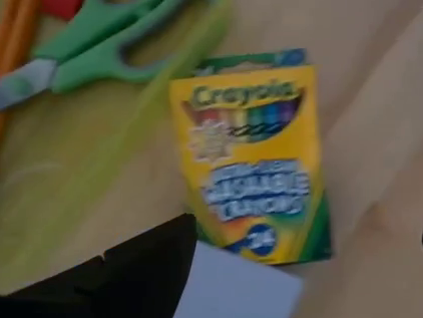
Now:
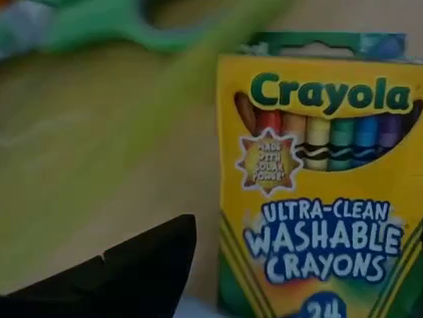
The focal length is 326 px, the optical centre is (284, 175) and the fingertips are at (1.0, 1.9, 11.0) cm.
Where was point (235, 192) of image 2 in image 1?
[191, 163]
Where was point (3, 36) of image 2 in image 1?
[23, 84]
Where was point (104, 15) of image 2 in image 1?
[94, 62]
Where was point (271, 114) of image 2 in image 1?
[207, 112]
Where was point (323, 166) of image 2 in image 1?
[246, 139]
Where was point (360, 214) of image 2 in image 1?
[277, 169]
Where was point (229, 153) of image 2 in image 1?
[183, 140]
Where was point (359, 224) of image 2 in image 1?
[278, 175]
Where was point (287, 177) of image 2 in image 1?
[224, 149]
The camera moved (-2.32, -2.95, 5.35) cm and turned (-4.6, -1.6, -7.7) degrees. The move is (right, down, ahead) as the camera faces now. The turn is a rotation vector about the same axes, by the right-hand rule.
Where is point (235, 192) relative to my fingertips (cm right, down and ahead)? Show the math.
Same point in image 1: (191, 163)
Lens distortion: small
With the camera's turn undone = (191, 163) rotated by (4.6, 1.6, 7.7) degrees = (204, 125)
Shift in y = 125 - 192 = -67 px
Pixels from centre = 125 - 175 = -50 px
Depth = (focal length * move down - pixels from centre * move ahead) / shift = (326 * (-2.95) - (-50) * 5.35) / (-67) = (-961.7 - (-267.5)) / (-67) = -694.2 / (-67) = 10.4 cm
Right of the camera = (x - centre x) * depth / focal length = (235 - 284) * 10.4 / 326 = -1.6 cm
Down from the camera = (y - centre y) * depth / focal length = (192 - 175) * 10.4 / 326 = 0.5 cm
Offset = (right, down, depth) - fingertips = (-1.6, 0.5, 10.4) - (1.0, 1.9, 11.0) = (-2.6, -1.4, -0.6) cm
Would closing now pinch that exact spot? maybe
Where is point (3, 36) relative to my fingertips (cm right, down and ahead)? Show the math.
Same point in image 1: (23, 84)
Lens distortion: small
With the camera's turn undone = (23, 84) rotated by (4.6, 1.6, 7.7) degrees = (46, 23)
Shift in x = 46 - 3 = 43 px
Pixels from centre = 46 - 284 = -238 px
Depth = (focal length * move right - pixels from centre * move ahead) / shift = (326 * (-2.32) - (-238) * 5.35) / 43 = (-756.32 - (-1273.3)) / 43 = 516.98 / 43 = 12.0 cm
Right of the camera: about -10.5 cm
Down from the camera: about -5.2 cm
Offset = (right, down, depth) - fingertips = (-10.5, -5.2, 12.0) - (1.0, 1.9, 11.0) = (-11.5, -7.1, 1.0) cm
Would closing now pinch that exact spot? no
